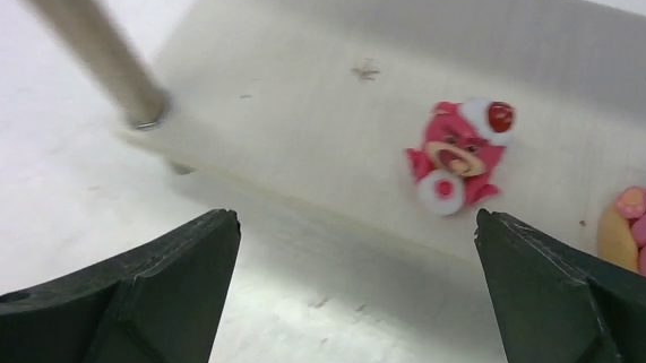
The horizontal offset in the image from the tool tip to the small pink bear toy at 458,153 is 2 in right.
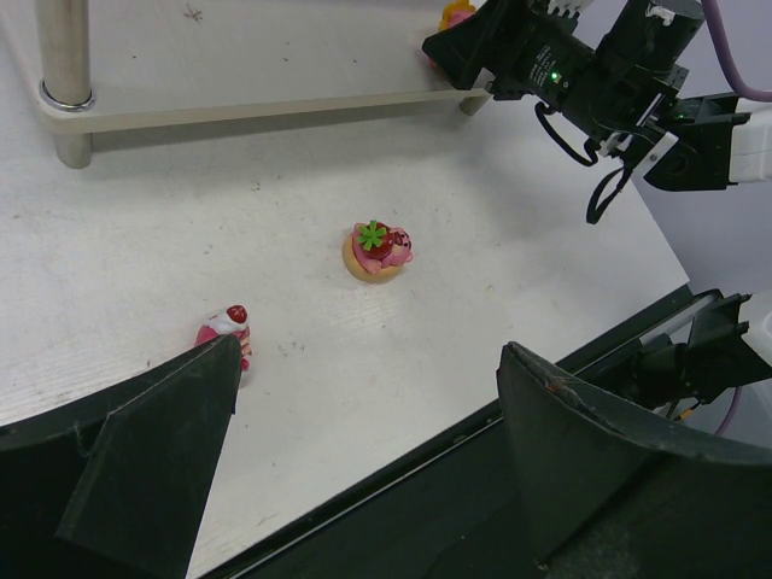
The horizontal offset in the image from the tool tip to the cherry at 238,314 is 4 in left.
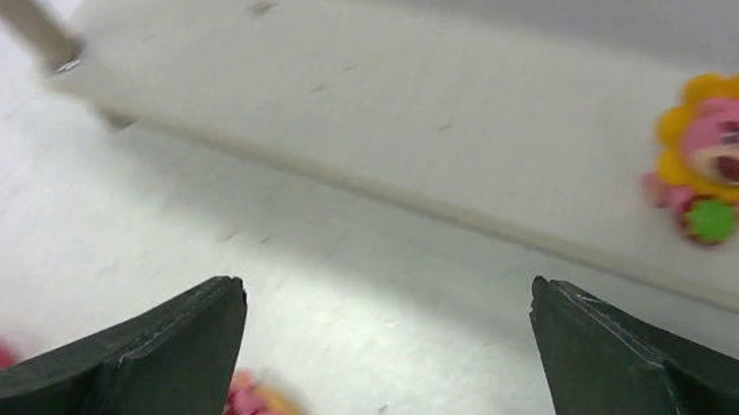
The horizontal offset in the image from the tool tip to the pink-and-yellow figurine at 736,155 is 5 in right.
